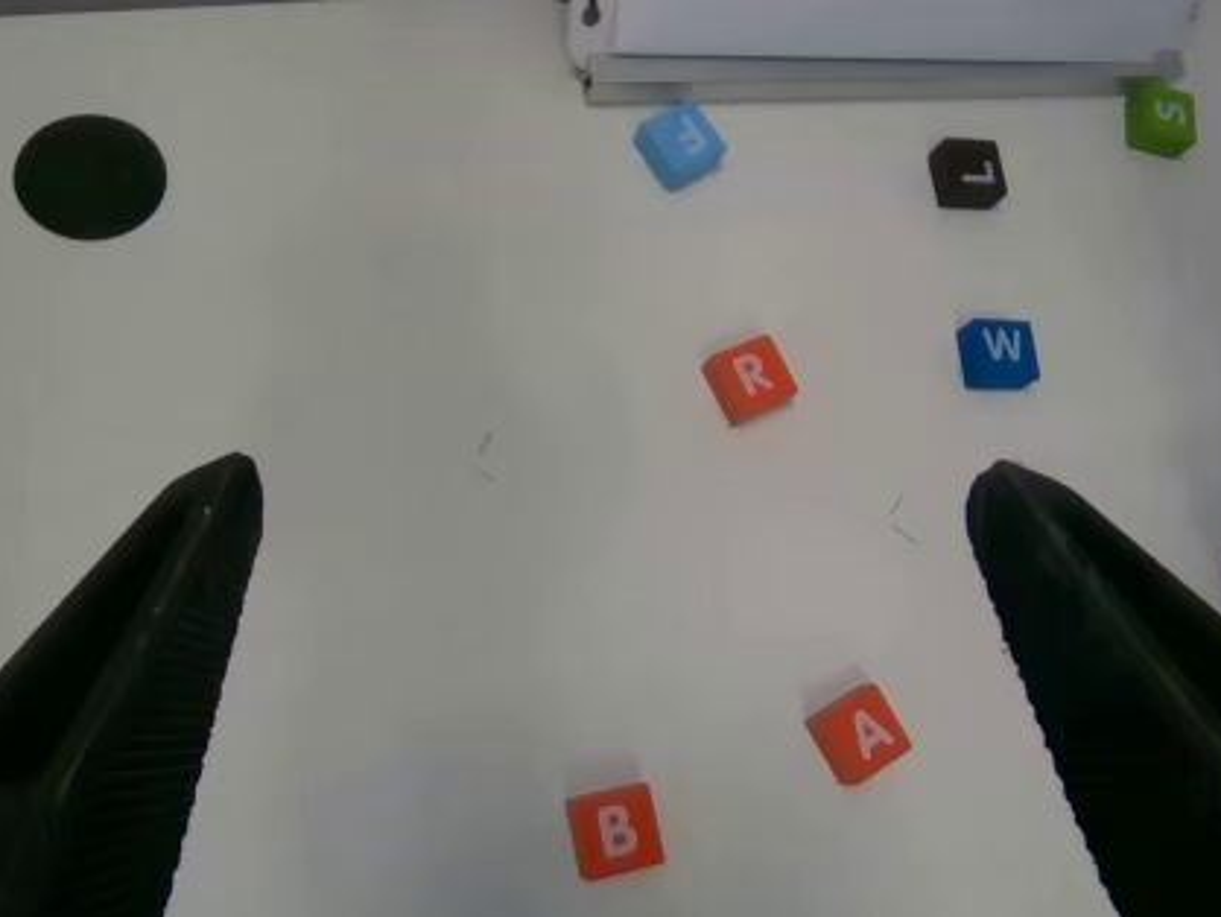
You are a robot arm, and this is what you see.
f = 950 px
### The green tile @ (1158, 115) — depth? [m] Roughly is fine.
Approximately 0.48 m

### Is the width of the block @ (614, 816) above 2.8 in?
Nope

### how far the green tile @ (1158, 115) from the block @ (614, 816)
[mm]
Approximately 456 mm

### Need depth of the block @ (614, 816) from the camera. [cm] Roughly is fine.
Approximately 34 cm

